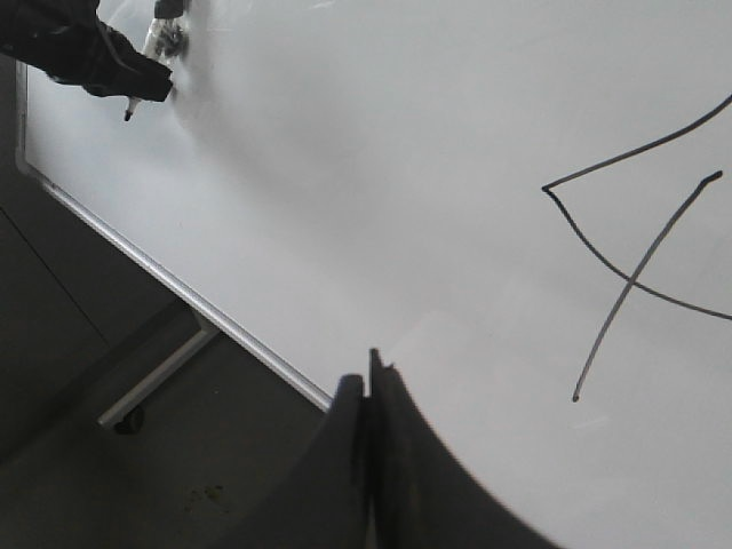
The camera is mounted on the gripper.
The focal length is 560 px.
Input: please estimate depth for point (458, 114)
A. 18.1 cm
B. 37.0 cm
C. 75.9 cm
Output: B
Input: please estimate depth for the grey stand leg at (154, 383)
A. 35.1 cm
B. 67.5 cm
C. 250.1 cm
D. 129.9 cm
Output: D
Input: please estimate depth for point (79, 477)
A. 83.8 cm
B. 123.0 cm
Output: B
